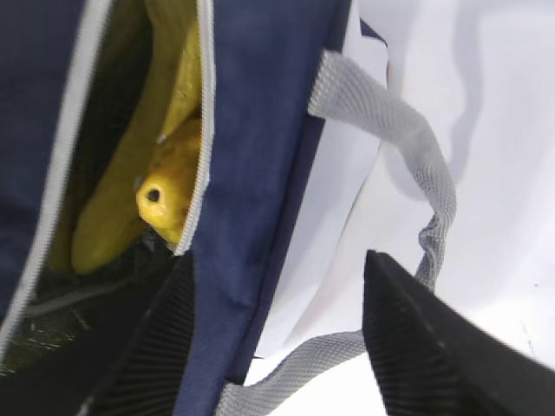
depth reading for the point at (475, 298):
29.5cm
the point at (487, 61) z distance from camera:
29.8cm
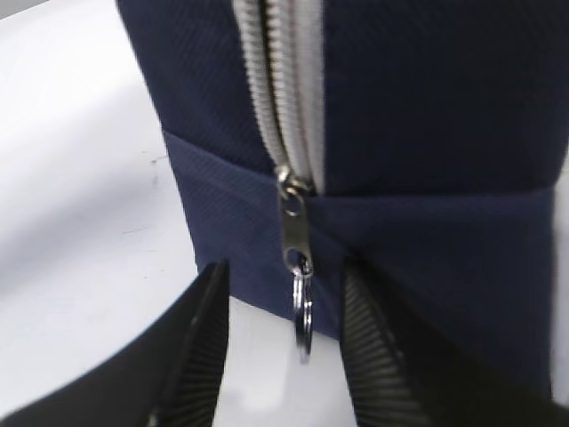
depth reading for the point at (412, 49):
7.7cm
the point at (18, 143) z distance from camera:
33.3cm
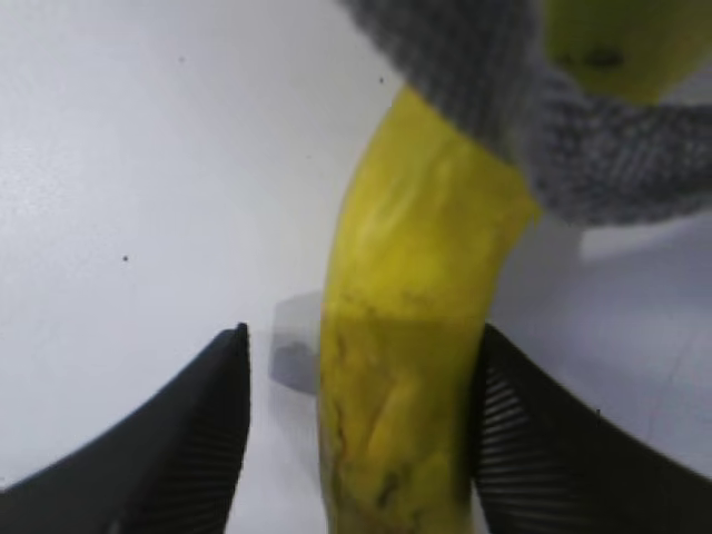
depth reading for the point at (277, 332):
15.0cm
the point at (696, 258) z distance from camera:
14.1cm
